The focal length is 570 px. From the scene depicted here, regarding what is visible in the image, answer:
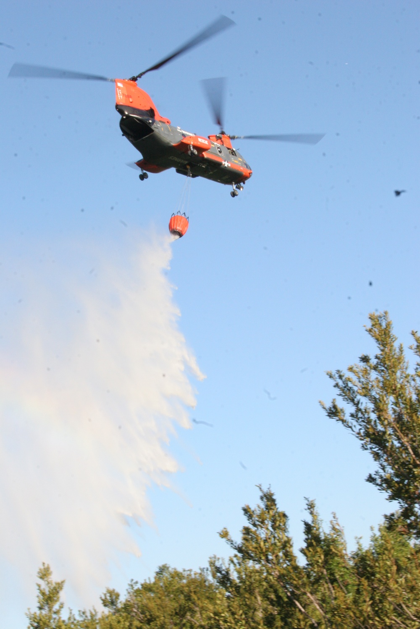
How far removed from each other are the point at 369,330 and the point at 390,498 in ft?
23.0

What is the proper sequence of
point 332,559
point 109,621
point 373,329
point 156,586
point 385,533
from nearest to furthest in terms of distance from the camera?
point 385,533, point 332,559, point 373,329, point 109,621, point 156,586

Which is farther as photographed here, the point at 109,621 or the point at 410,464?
the point at 109,621

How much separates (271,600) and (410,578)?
564 centimetres

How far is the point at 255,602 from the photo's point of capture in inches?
871

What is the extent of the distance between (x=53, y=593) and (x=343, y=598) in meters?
25.4

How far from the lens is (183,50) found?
73.0ft

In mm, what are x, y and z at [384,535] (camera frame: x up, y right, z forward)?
(-6539, 5161, 16922)

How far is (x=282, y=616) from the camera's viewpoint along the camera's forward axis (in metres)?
20.4

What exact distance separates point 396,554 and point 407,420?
541cm

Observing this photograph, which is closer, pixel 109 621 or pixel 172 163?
pixel 172 163

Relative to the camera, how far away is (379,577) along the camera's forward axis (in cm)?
1717

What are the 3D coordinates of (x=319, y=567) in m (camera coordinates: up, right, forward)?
(-8.53, 3.69, 19.23)

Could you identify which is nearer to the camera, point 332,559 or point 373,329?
point 332,559

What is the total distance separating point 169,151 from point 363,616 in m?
20.6

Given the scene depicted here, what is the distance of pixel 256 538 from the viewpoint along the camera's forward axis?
2022cm

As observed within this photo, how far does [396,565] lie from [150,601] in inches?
1314

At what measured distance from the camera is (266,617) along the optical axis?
20.3 meters

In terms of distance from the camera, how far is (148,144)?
26.6m

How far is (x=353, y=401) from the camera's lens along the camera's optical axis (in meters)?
24.7

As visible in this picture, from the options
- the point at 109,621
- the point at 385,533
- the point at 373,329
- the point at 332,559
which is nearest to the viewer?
the point at 385,533

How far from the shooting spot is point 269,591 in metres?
20.7

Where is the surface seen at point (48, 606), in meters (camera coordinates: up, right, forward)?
(-18.60, -10.27, 36.38)
